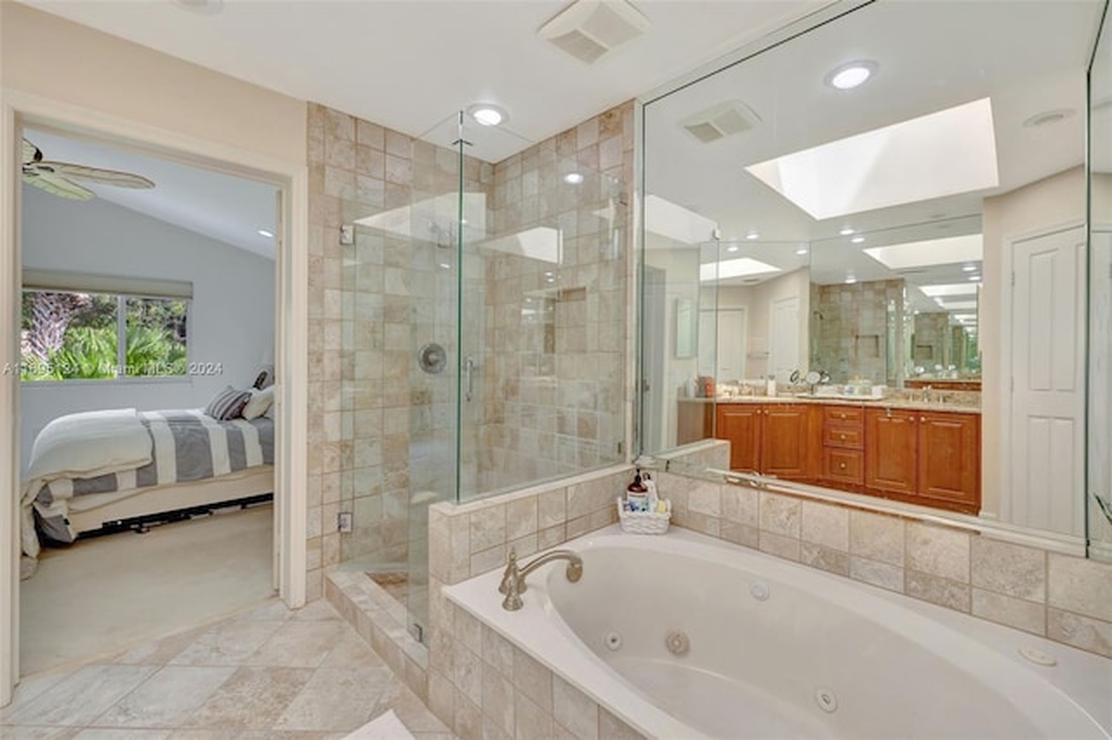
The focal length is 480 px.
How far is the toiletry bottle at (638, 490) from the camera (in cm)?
209.4
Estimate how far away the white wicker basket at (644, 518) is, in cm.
201.2
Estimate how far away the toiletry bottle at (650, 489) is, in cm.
213.3
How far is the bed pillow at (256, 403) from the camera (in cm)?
424.2
